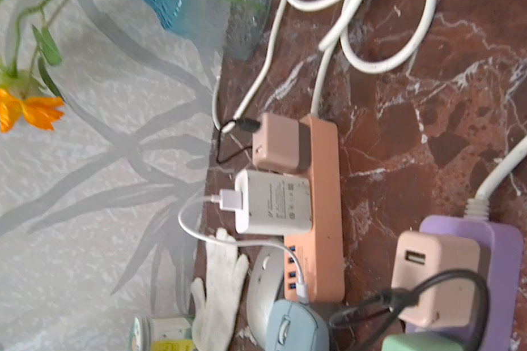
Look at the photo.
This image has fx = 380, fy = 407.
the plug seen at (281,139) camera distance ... 0.32 m
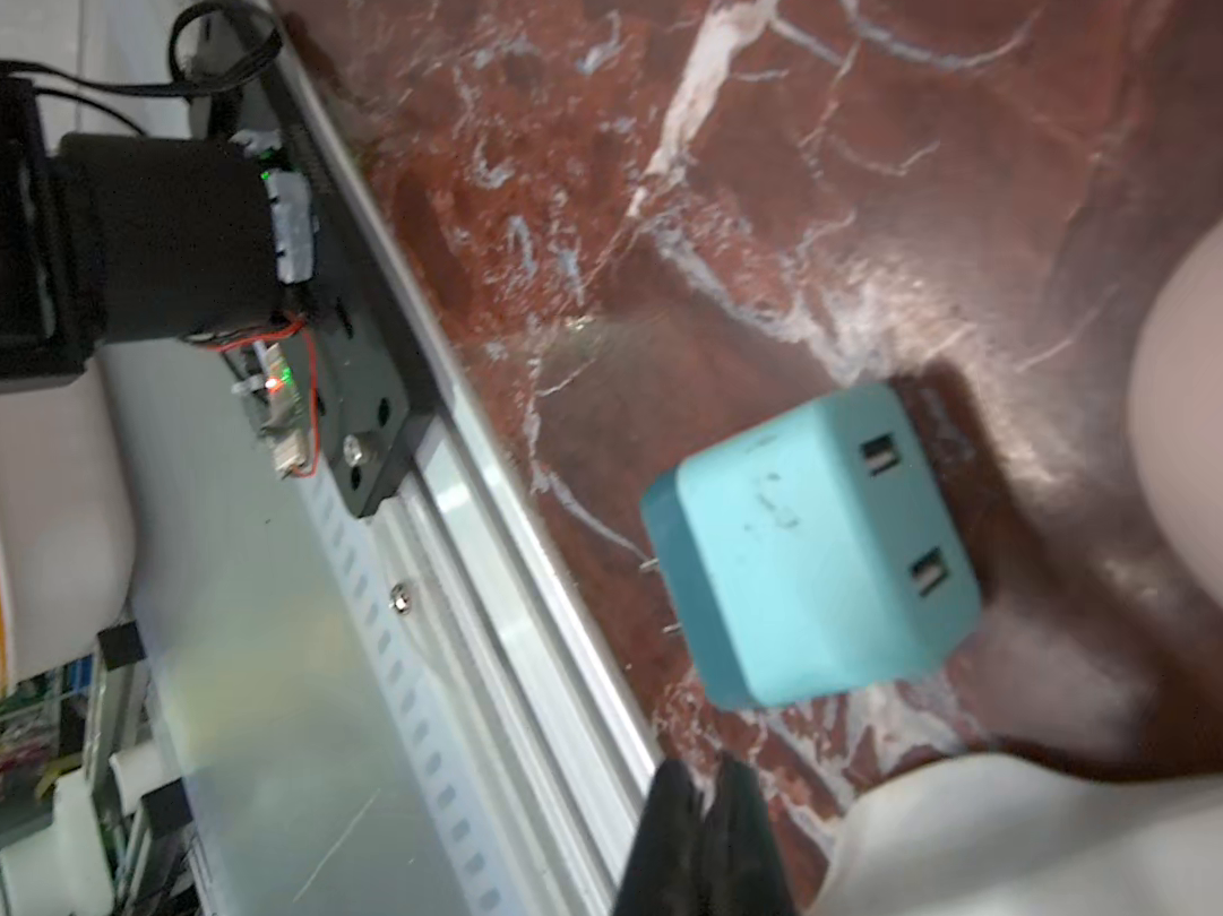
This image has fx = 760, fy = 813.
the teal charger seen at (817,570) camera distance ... 0.12 m
